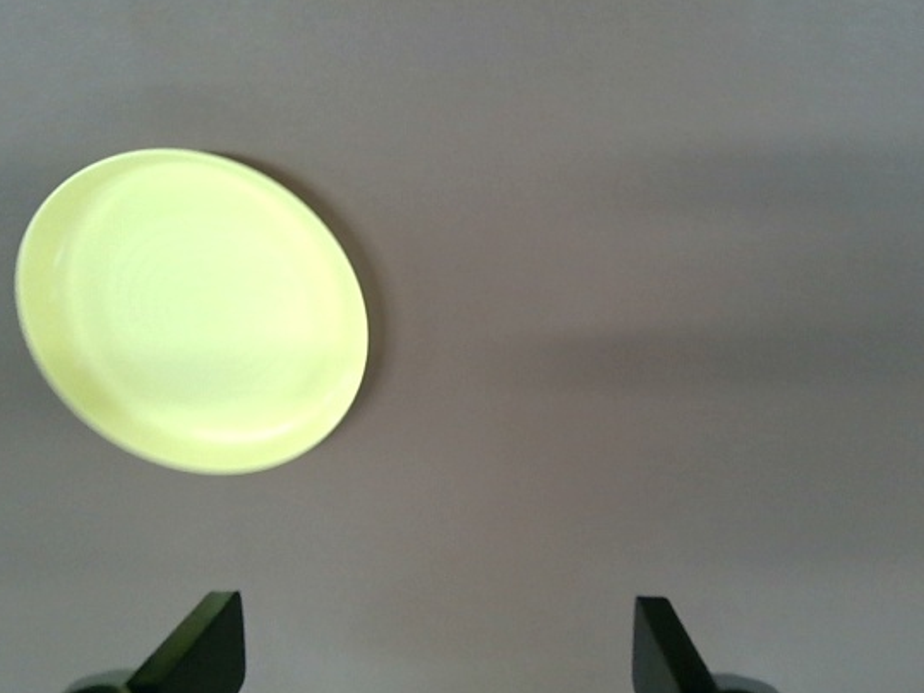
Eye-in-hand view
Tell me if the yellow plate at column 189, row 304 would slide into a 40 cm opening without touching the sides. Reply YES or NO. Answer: YES.
